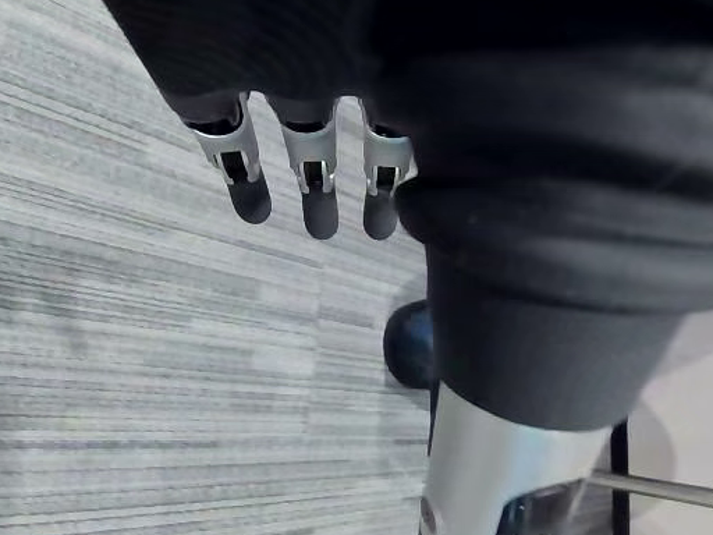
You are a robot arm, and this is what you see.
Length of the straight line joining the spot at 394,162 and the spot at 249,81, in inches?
2.4 in
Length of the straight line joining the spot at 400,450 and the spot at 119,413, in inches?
18.8 in
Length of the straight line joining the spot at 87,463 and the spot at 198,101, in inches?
22.6 in
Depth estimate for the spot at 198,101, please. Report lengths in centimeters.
Roughly 10.2 cm from the viewpoint.
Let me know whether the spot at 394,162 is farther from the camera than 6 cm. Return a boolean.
true
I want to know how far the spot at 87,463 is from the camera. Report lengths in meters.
0.521 m, roughly.
